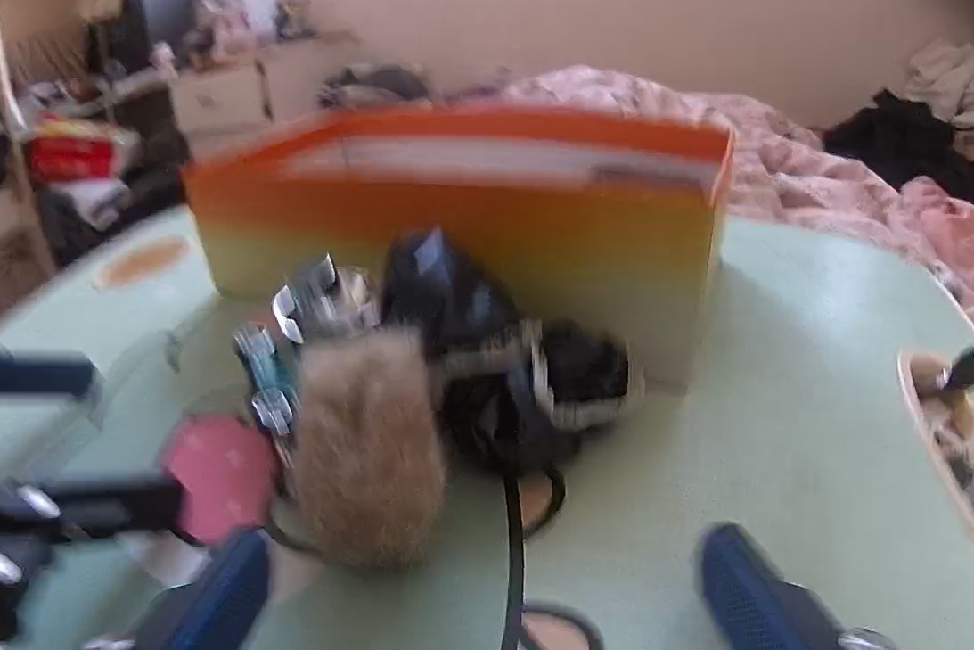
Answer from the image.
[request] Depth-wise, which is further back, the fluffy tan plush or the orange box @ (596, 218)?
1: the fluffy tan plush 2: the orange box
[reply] 2: the orange box
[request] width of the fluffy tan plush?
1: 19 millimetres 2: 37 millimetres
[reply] 2: 37 millimetres
